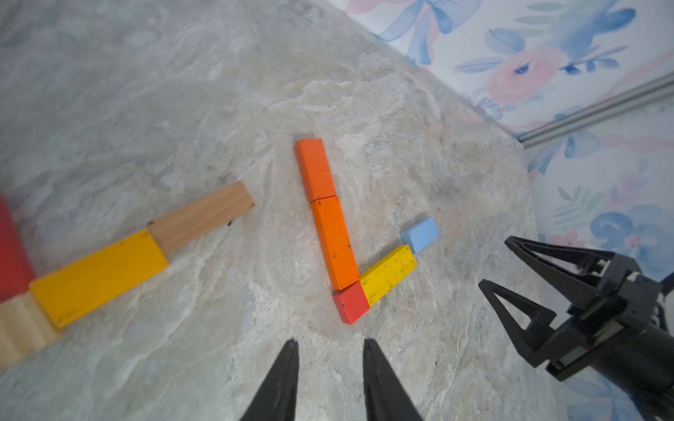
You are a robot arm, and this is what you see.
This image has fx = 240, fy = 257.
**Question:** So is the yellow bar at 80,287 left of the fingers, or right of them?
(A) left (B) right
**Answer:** A

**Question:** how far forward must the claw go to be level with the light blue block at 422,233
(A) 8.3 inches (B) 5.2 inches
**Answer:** A

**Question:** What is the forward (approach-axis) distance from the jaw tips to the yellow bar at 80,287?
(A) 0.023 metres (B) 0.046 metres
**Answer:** B

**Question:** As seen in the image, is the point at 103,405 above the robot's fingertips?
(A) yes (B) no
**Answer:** B

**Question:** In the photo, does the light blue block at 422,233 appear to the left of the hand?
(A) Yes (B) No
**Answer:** B

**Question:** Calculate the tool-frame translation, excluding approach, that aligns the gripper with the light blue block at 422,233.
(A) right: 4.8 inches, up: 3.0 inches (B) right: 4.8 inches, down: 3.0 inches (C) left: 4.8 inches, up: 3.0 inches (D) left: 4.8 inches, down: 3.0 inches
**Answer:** B

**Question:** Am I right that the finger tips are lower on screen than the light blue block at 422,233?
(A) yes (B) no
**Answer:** A

